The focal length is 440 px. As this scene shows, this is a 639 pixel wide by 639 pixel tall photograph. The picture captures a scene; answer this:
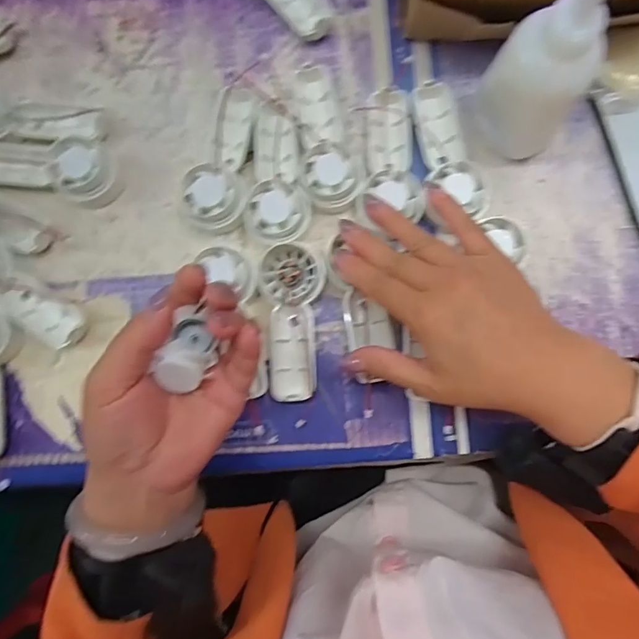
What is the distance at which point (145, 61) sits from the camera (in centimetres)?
37.5

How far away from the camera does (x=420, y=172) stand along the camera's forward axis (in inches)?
12.67

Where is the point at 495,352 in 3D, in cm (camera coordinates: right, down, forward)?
(9.7, 1.8, 23.2)

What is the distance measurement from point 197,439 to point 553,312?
260mm

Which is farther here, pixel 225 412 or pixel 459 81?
pixel 459 81

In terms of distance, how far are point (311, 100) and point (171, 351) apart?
226 millimetres

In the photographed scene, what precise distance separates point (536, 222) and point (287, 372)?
22.2 centimetres

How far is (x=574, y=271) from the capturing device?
12.32 inches

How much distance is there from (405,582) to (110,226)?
321mm

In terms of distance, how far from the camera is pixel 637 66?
12.01 inches

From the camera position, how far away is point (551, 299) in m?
0.31

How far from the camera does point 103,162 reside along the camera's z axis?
0.35 m

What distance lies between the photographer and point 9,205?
339 millimetres

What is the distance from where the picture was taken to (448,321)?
23.7 cm

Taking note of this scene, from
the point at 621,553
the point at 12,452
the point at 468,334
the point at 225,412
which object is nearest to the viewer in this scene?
the point at 468,334

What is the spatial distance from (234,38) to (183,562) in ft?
1.26

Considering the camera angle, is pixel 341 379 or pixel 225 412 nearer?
pixel 225 412

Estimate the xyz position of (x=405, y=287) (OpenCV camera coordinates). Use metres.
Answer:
(0.052, -0.019, 0.258)

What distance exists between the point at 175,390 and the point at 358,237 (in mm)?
146

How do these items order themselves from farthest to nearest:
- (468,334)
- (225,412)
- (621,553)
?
(621,553) > (225,412) > (468,334)

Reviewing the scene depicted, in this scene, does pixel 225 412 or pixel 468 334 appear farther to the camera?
pixel 225 412

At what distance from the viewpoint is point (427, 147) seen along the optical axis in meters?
0.32

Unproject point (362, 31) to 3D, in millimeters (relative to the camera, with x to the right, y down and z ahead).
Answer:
(36, -232, 349)
